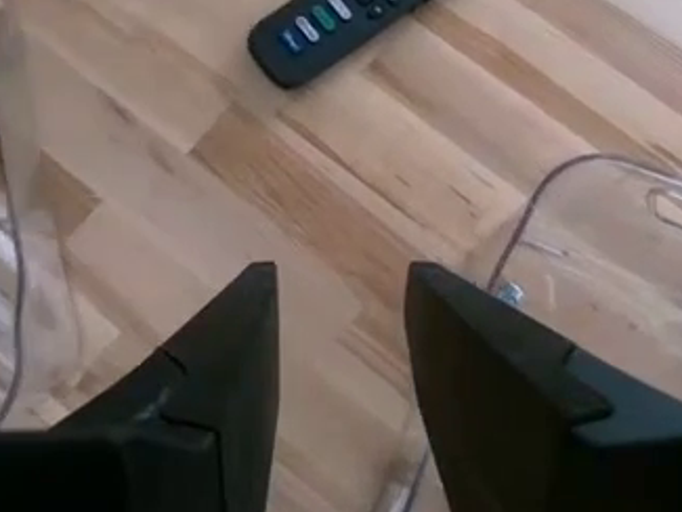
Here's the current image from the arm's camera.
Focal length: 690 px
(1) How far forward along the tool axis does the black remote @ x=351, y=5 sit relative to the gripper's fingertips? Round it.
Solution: 26 centimetres
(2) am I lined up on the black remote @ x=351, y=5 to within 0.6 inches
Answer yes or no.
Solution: no
